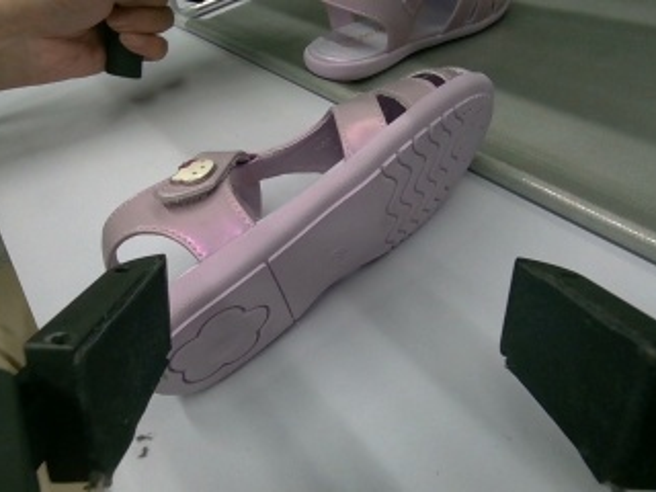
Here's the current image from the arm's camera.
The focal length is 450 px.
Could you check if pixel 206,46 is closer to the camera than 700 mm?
Yes.
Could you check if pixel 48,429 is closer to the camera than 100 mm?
Yes.
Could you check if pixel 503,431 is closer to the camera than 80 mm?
No.
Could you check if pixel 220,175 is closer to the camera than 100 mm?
No.
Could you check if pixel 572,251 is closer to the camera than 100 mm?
No.
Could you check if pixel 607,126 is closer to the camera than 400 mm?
Yes.
